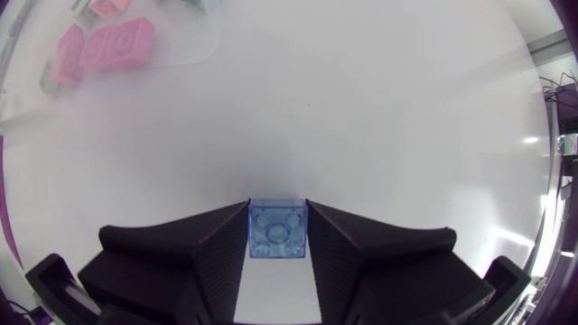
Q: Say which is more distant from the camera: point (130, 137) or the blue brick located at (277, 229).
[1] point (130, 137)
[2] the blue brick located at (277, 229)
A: 1
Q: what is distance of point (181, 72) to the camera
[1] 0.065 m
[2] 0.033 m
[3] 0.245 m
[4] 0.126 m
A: 4
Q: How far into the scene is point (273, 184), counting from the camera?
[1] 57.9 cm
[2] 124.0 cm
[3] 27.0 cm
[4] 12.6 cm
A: 4
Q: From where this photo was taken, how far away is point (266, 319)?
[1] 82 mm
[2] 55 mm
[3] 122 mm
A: 3
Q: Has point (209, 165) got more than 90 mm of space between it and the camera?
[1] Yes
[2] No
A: 1
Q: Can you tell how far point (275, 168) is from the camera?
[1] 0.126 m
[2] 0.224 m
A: 1
